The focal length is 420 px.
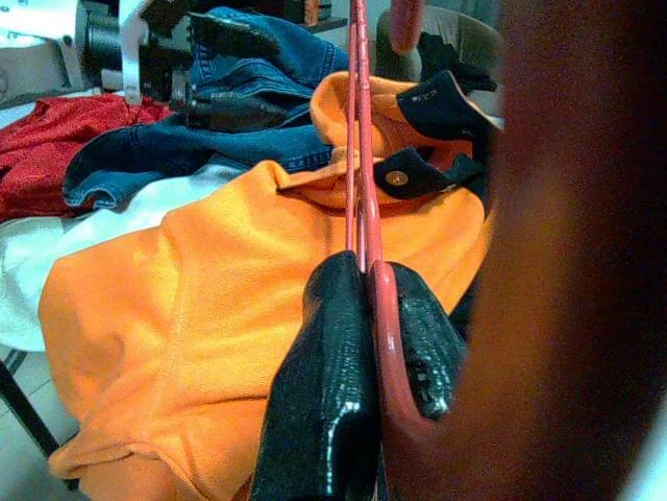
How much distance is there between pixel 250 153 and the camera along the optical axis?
1.097ft

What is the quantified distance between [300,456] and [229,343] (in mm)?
157

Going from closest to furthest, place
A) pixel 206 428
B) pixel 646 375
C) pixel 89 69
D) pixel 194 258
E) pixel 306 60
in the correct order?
pixel 646 375
pixel 206 428
pixel 194 258
pixel 89 69
pixel 306 60

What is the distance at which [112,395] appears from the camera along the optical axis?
7.69 inches

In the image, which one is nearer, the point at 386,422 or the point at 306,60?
the point at 386,422

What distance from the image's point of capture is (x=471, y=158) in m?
0.267

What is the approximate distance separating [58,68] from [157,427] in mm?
236

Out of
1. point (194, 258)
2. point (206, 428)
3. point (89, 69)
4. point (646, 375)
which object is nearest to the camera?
point (646, 375)

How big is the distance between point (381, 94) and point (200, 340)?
18.8 cm

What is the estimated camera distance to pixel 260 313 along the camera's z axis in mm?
213

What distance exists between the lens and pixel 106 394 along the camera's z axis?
0.196 meters

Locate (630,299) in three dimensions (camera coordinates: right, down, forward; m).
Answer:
(0.035, 0.006, 0.049)

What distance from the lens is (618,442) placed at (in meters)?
0.052

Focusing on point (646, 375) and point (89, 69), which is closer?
point (646, 375)

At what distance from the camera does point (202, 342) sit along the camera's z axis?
20.5 centimetres

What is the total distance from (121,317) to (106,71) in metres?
0.177

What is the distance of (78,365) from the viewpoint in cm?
21.3

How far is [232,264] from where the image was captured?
0.228 m

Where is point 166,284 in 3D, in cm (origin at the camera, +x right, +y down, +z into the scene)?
(-8.7, 2.0, 22.6)

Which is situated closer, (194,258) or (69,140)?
(194,258)

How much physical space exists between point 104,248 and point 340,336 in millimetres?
228

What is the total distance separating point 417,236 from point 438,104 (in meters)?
0.081

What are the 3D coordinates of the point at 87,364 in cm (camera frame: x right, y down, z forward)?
(-12.1, 5.9, 21.2)
